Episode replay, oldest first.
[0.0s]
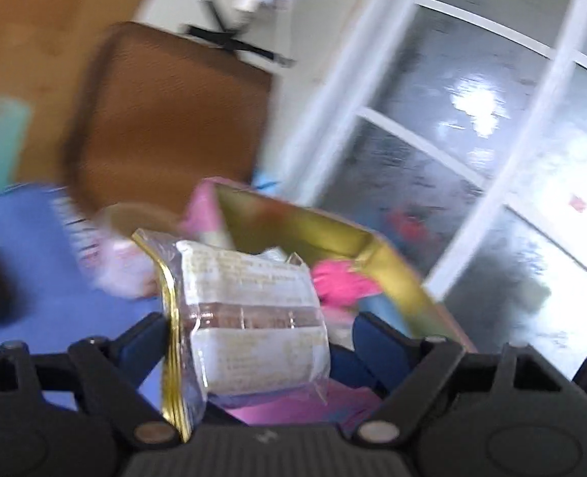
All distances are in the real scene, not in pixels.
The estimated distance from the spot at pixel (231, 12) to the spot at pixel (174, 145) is 23.0 centimetres.
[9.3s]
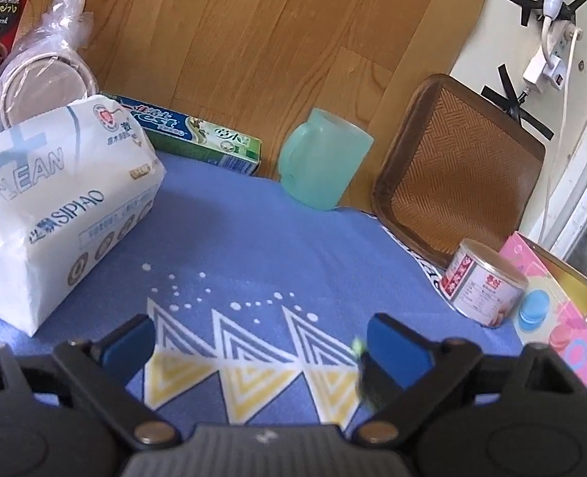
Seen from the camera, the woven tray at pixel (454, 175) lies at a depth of 54.9 centimetres.
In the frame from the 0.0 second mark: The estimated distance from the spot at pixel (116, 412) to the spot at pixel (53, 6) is 48.5 centimetres.
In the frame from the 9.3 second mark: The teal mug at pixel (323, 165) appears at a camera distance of 40.9 centimetres.
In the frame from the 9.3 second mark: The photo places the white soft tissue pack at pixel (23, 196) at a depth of 12.8 centimetres.
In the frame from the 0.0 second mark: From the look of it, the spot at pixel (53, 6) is 32.7 centimetres from the camera.
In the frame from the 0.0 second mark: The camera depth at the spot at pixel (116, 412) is 6.3 centimetres.
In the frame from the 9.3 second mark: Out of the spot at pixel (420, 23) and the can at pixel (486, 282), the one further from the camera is the spot at pixel (420, 23).
